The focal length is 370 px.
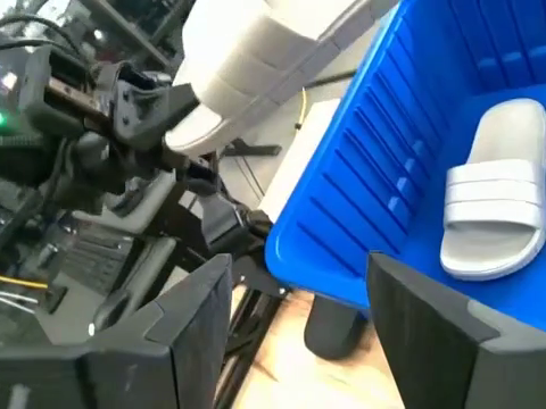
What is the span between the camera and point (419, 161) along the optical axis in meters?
0.516

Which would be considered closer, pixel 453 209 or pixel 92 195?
pixel 92 195

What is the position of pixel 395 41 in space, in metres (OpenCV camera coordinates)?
(0.156, -0.209, 0.475)

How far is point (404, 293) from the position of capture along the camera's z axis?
3.26 inches

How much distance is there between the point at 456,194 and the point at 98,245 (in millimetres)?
927

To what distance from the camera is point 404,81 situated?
49.3 centimetres

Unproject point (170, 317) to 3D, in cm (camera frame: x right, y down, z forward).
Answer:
(-1.9, 2.1, 6.7)

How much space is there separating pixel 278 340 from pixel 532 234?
36.5 cm

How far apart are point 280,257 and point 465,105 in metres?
0.405

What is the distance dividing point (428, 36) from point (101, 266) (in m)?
0.871

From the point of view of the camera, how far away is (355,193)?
443 millimetres

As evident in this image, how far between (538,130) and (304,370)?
1.395 feet

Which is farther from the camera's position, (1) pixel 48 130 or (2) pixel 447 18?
(2) pixel 447 18

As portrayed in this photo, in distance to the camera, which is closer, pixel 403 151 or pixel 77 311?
pixel 403 151

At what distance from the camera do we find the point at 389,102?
1.562 ft

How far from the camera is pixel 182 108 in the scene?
28.7cm

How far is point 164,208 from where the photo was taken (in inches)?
32.73

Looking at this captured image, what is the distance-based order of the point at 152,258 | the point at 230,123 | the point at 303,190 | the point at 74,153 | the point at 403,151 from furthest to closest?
the point at 152,258 > the point at 403,151 > the point at 303,190 > the point at 74,153 > the point at 230,123

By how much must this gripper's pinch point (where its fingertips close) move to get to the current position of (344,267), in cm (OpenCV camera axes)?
(7.3, 5.5, 32.2)

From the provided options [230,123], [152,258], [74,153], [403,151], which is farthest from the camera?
[152,258]

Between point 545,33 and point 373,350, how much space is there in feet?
1.460

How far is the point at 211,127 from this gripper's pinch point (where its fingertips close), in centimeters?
18.4

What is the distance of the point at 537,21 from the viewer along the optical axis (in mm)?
451

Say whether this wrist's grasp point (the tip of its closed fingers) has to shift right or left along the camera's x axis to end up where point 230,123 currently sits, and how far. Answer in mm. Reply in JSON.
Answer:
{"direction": "left", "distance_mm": 40}

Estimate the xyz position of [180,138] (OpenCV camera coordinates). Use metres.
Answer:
(-0.072, -0.051, 0.286)

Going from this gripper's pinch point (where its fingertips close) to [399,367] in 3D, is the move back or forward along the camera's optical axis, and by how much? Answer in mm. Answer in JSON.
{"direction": "back", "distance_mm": 22}

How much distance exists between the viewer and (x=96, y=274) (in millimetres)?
937
